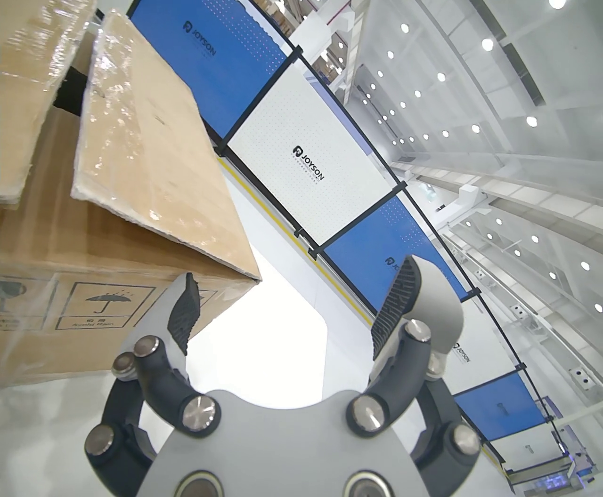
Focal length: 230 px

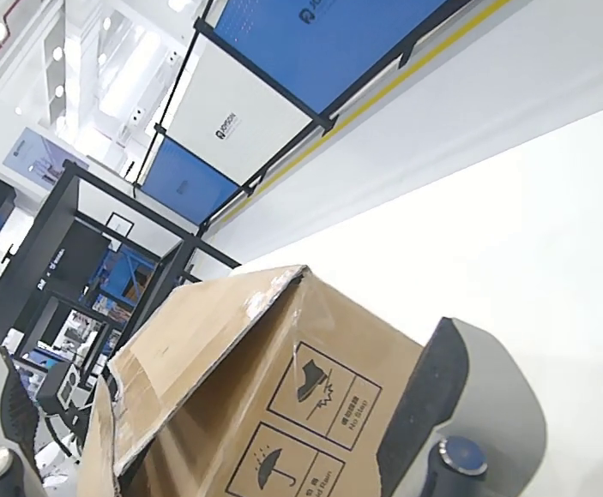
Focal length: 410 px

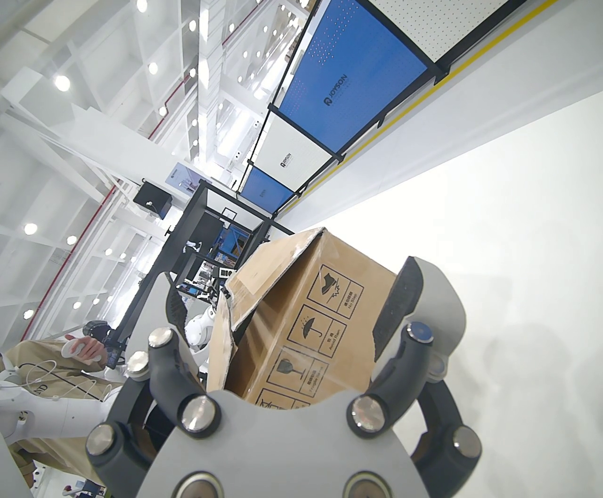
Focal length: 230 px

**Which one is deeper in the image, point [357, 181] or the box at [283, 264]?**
point [357, 181]

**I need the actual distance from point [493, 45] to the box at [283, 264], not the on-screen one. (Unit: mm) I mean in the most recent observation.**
2255

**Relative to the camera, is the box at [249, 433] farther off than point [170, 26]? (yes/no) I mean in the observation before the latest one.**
no

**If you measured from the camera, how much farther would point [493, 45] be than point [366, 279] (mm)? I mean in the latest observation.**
1135

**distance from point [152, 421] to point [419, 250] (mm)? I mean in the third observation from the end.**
2618

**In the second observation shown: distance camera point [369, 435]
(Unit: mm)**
180

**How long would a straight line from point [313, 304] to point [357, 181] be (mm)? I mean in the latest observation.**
2340

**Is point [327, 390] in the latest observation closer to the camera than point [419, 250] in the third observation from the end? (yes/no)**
yes

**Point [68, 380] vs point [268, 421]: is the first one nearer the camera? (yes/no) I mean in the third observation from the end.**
no

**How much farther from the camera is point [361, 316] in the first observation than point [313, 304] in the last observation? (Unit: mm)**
2181

